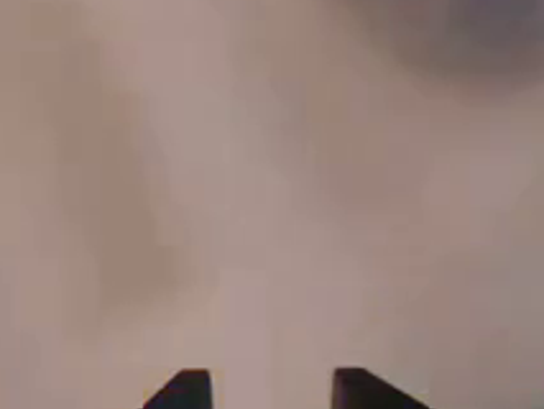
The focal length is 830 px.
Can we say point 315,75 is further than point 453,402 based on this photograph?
Yes

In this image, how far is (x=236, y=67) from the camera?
30.7cm

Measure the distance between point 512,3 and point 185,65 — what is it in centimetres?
14.1

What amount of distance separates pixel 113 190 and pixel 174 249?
29 millimetres

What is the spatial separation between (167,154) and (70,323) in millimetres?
69

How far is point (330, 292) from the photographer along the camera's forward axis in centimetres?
27.7

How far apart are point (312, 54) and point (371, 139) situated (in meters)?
0.040

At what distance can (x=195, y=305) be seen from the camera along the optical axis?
10.35 inches

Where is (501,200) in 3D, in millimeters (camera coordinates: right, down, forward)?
(82, -1, 310)

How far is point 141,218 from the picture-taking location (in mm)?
272

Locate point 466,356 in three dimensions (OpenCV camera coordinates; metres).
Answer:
(0.064, 0.051, 0.279)

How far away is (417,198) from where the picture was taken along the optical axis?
0.989ft

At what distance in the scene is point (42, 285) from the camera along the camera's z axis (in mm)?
253

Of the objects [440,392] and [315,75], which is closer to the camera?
[440,392]

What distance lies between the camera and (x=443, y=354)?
0.911 ft

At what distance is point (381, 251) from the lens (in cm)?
28.9

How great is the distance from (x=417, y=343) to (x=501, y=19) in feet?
0.480

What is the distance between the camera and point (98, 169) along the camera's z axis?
0.275 metres

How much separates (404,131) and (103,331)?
135 mm

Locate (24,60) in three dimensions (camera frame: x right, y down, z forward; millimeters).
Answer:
(-88, -51, 287)

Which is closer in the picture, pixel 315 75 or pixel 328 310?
pixel 328 310
